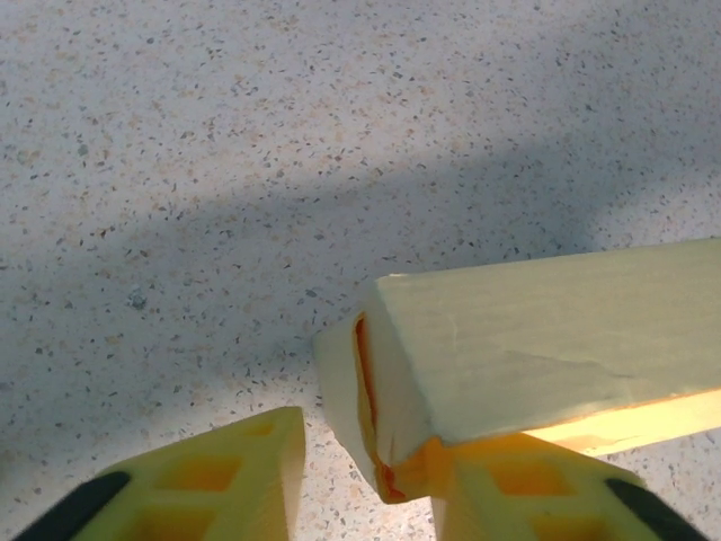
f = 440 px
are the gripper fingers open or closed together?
Open, with a gap between them
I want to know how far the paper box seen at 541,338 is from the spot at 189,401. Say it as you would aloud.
Fourteen centimetres.
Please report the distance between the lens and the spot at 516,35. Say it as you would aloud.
Twenty-five centimetres.
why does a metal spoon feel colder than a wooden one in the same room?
Metal conducts heat away from your hand faster than wood does.
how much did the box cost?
Can't tell from the photo
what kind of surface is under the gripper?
Pale speckled surface, terrazzo-like
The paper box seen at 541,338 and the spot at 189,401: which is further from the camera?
The spot at 189,401.
